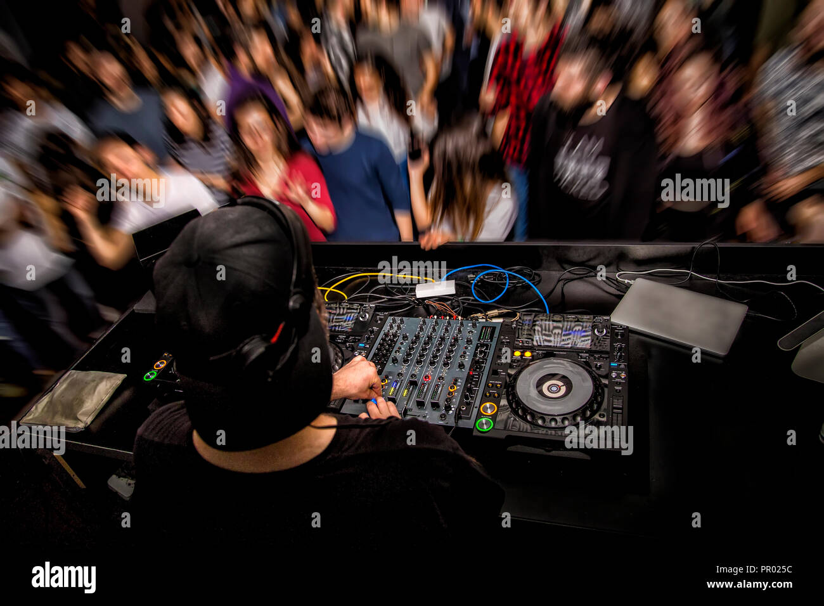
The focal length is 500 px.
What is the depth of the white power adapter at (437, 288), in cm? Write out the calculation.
Edge pixels: (415, 291), (455, 287)
True span: about 15.1 cm
Span in the image = sqrt((455 - 415)^2 + (291 - 287)^2) = 40 px
Depth = focal length * true span / span in the image = 500 * 15.1 / 40 = 188.8 cm
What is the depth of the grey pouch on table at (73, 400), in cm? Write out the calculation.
Edge pixels: (20, 422), (125, 375)
True span: about 37.1 cm
Span in the image = sqrt((125 - 20)^2 + (422 - 375)^2) = 115 px
Depth = focal length * true span / span in the image = 500 * 37.1 / 115 = 161.3 cm
